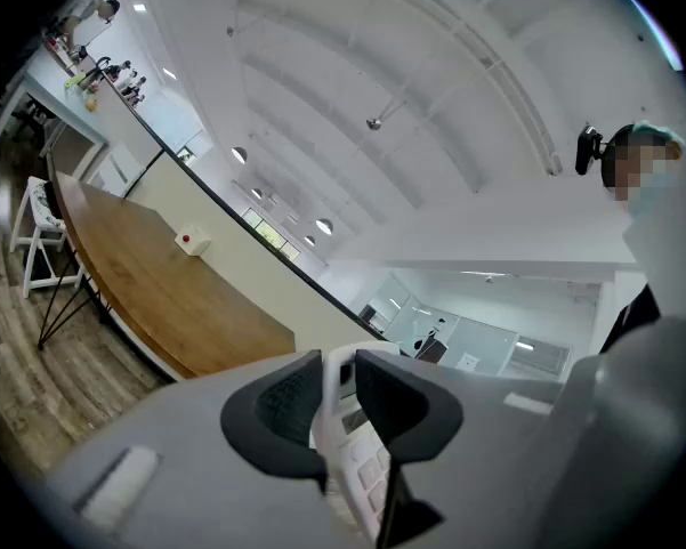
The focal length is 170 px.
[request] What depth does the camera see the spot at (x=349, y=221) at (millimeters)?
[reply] 5182 millimeters.
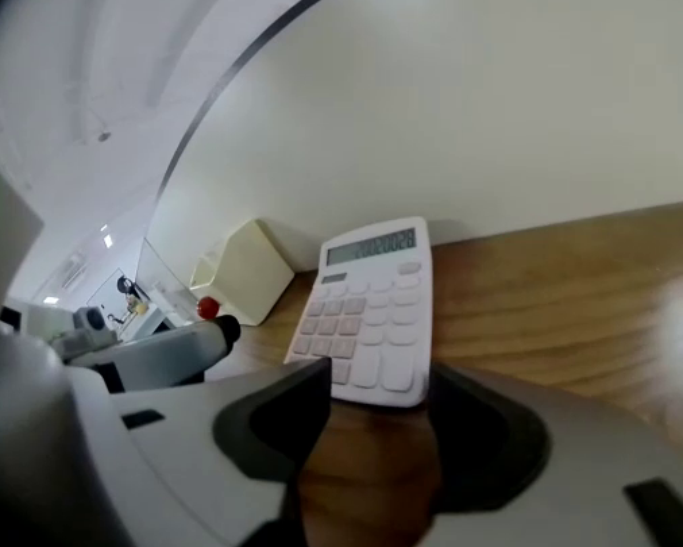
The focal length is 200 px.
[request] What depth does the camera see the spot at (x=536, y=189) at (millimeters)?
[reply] 115 millimeters.
